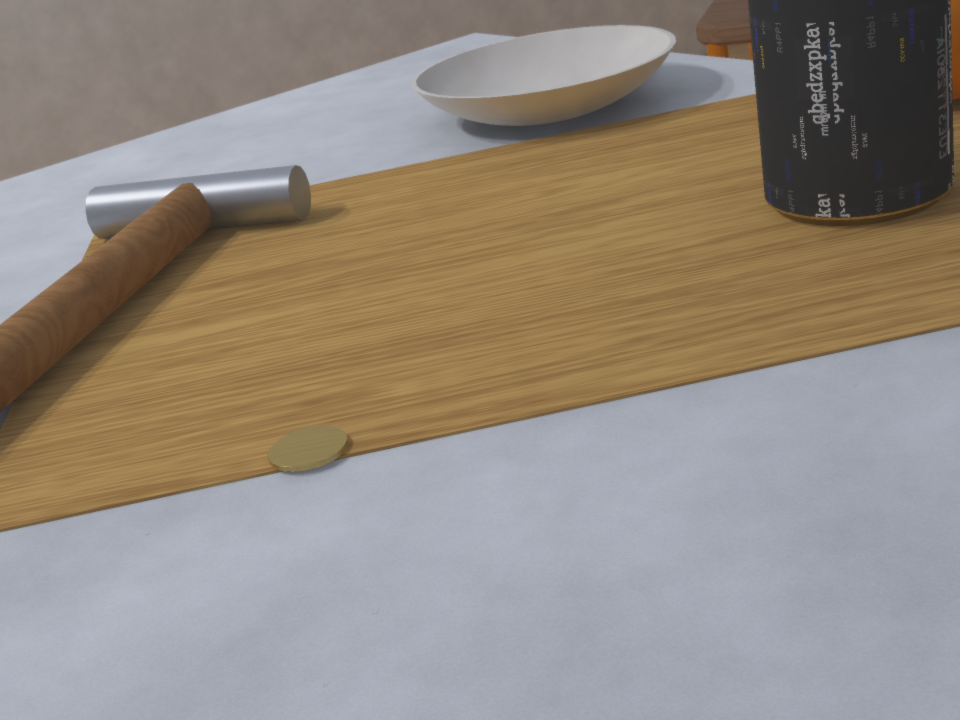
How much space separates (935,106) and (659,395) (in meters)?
0.175

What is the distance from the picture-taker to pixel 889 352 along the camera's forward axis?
0.403m

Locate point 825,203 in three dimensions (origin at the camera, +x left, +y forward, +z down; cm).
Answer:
(-13.3, 49.7, -6.0)

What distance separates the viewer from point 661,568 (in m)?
0.321

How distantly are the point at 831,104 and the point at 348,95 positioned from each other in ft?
1.504

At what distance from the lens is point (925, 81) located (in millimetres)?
476

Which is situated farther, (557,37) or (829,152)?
(557,37)

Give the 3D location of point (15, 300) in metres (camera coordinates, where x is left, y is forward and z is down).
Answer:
(0.215, 0.600, -0.028)

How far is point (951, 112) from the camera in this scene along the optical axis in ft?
1.628

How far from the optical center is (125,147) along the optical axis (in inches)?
33.36

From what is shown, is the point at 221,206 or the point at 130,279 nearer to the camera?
the point at 130,279

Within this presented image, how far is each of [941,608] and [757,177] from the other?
31.4 centimetres

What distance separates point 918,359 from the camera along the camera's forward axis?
1.298 ft

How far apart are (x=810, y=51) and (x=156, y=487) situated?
0.913ft

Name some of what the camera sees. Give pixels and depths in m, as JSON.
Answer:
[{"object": "coin", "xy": [308, 448], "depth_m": 0.406}, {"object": "hammer", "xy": [137, 255], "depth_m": 0.563}]

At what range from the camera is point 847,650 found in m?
0.281

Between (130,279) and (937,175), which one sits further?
(130,279)

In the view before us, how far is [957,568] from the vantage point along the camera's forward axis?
11.83 inches
